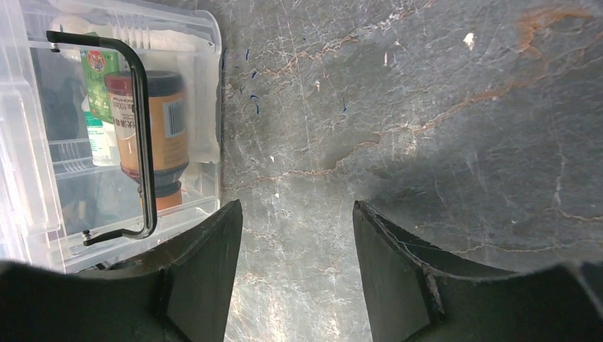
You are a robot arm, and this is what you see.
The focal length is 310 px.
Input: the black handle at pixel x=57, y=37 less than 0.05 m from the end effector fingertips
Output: No
